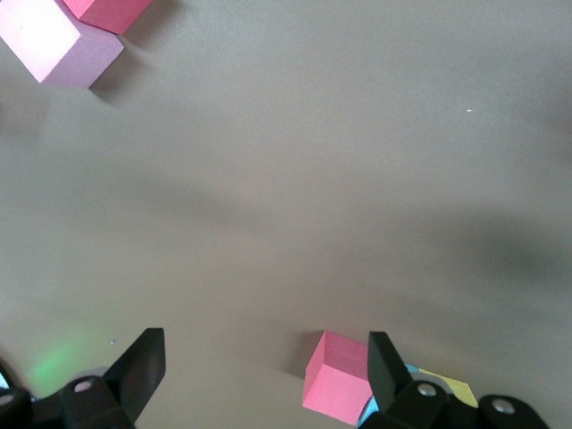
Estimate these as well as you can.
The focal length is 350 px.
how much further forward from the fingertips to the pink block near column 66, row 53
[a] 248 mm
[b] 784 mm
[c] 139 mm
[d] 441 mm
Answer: [c] 139 mm
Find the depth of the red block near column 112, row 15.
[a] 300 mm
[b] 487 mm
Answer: [a] 300 mm
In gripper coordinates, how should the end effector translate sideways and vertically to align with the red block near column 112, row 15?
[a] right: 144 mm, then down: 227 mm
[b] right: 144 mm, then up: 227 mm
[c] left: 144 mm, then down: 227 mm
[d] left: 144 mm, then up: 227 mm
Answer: [d] left: 144 mm, then up: 227 mm
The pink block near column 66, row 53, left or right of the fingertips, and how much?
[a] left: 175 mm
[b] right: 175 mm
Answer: [a] left: 175 mm
